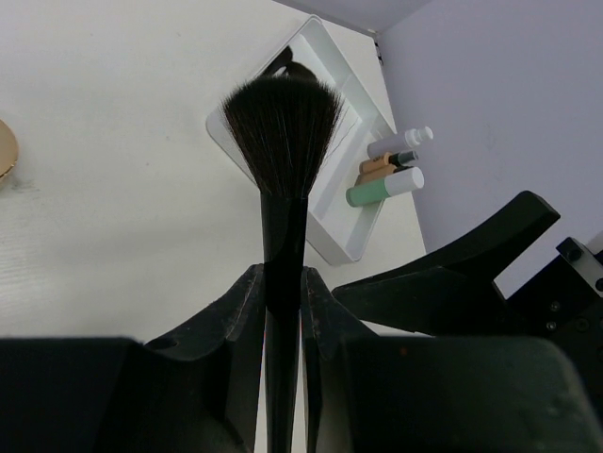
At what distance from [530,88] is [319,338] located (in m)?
0.705

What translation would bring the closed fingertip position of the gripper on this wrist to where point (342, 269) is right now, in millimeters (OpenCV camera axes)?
(72, 38, 393)

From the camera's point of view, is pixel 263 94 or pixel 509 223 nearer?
pixel 263 94

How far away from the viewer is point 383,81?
28.33 inches

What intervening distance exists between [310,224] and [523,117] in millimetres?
439

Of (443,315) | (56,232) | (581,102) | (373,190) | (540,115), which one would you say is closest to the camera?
(443,315)

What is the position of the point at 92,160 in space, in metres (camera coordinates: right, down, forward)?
(-0.186, -0.065, 0.333)

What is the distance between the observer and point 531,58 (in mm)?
600

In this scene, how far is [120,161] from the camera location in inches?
13.75

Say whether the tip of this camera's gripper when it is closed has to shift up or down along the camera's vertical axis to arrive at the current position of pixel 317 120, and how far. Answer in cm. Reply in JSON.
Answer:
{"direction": "up", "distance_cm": 5.2}

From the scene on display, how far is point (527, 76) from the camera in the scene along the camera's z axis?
60.9cm

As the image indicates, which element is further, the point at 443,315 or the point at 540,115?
the point at 540,115

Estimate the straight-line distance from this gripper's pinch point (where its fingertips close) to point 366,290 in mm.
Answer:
60

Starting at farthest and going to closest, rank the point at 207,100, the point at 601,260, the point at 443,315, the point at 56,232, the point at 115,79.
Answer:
the point at 207,100, the point at 115,79, the point at 56,232, the point at 443,315, the point at 601,260

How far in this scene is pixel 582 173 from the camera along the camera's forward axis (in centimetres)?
57.9

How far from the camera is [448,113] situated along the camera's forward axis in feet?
2.311

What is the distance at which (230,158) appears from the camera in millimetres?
438

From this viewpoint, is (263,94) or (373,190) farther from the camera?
(373,190)

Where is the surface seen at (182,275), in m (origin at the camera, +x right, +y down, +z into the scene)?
(-0.117, 0.043, 0.373)

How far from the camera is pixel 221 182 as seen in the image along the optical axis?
1.393 ft

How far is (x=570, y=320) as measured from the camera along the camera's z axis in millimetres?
166

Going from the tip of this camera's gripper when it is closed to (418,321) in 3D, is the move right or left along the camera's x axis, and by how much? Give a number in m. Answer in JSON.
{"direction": "right", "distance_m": 0.074}

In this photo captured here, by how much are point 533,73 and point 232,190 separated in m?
0.541

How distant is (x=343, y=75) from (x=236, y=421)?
591 mm

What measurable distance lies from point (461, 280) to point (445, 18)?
67.6cm

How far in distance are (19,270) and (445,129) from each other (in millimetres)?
702

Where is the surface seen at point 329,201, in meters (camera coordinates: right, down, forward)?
(0.047, -0.045, 0.541)
